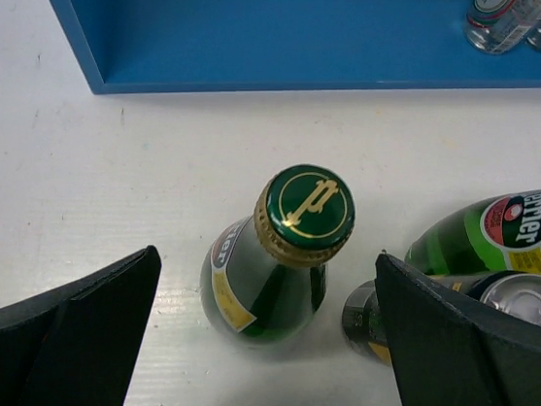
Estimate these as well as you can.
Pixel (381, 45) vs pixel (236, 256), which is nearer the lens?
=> pixel (236, 256)
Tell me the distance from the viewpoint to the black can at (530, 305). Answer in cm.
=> 13.8 centimeters
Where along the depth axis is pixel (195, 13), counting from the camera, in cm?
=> 34.6 centimeters
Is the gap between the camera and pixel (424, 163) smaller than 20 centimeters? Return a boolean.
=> false
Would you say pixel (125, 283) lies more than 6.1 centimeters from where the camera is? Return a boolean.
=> true
